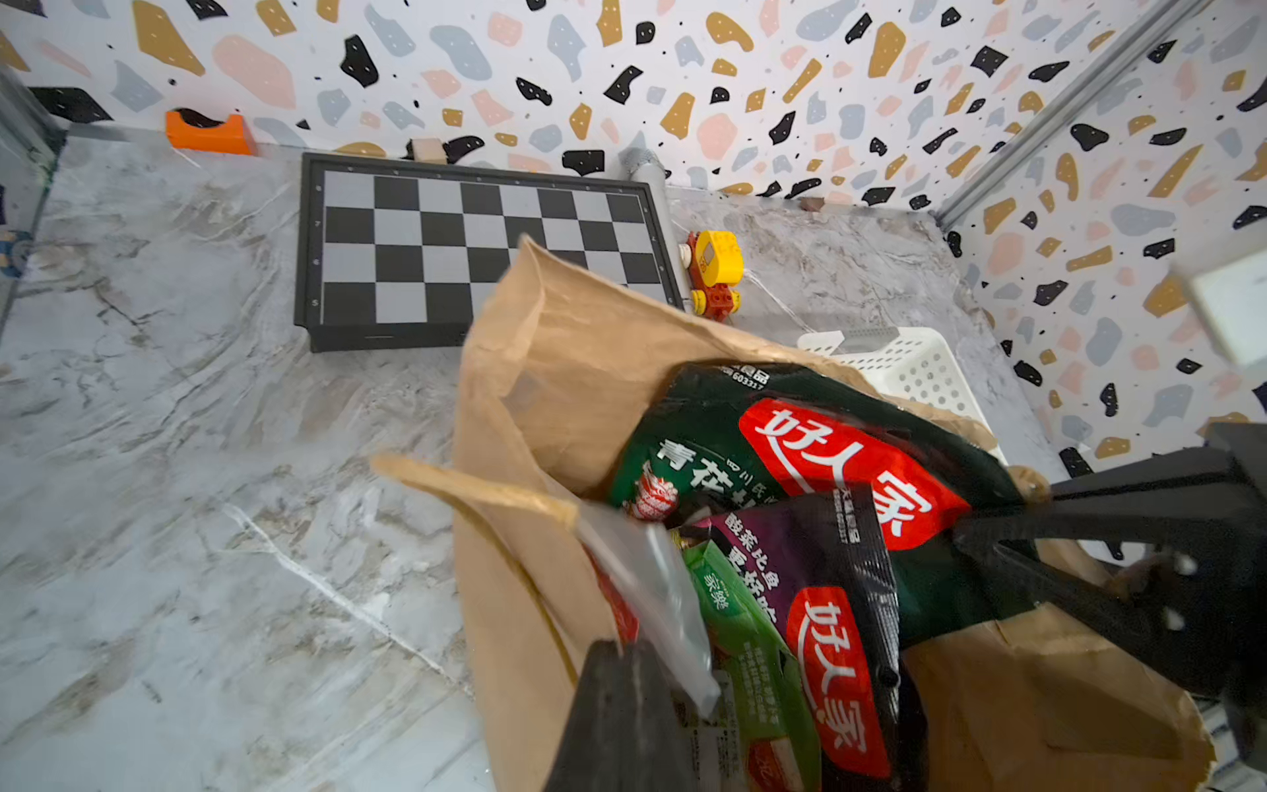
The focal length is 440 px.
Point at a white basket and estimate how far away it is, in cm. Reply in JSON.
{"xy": [908, 369], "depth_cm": 54.7}
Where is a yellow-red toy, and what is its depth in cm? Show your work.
Pixel: (710, 251)
Opposite edges: (691, 280), (743, 269)
Apparent span = √((743 − 691)² + (280 − 269)²) = 53 px
True span ≈ 6.3 cm
Distance from the camera = focal length × true span / apparent span = 440 × 6.3 / 53 = 52.3 cm
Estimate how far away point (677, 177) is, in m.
0.63
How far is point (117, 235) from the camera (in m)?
0.38
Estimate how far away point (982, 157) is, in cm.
70.7
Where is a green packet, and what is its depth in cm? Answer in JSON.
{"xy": [749, 435], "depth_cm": 19.5}
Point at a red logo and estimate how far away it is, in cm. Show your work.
Pixel: (815, 455)
Opposite edges: (741, 416), (946, 528)
Apparent span = √((946 − 741)² + (528 − 416)²) = 234 px
True span ≈ 10.3 cm
Distance from the camera = focal length × true span / apparent span = 440 × 10.3 / 234 = 19.4 cm
